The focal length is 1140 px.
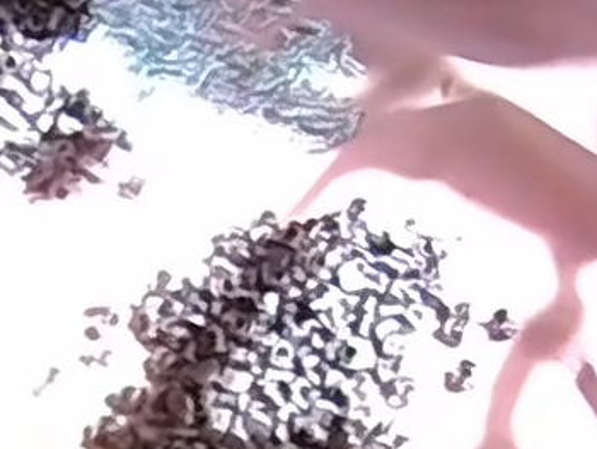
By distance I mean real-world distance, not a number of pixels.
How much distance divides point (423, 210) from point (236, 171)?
0.369ft

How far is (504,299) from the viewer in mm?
531

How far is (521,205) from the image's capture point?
575mm

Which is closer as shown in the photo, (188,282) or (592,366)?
(592,366)

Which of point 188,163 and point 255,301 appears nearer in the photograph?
point 255,301

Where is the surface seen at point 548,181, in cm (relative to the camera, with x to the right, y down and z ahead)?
(12.7, -2.1, 57.2)

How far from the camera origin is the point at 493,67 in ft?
2.219

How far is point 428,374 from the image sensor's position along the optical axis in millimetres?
510

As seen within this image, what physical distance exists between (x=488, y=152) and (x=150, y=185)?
0.183 metres

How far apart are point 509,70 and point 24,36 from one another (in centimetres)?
29.6

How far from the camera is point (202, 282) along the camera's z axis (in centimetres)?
55.9

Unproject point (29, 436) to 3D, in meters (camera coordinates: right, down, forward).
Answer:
(-0.114, 0.090, 0.516)

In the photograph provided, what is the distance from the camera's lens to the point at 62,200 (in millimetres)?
626

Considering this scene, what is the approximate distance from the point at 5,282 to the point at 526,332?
0.261 metres

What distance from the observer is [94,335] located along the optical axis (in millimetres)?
552

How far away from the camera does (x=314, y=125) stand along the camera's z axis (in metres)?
0.650

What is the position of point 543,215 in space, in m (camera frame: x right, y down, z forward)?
(0.123, -0.004, 0.569)

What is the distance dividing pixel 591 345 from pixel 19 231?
0.993 ft

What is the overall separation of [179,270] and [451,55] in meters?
0.221

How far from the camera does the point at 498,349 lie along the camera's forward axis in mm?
515

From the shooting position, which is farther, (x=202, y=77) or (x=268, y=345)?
(x=202, y=77)

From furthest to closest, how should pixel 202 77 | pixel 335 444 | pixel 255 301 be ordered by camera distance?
1. pixel 202 77
2. pixel 255 301
3. pixel 335 444

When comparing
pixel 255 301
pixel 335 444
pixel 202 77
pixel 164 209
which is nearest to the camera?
pixel 335 444
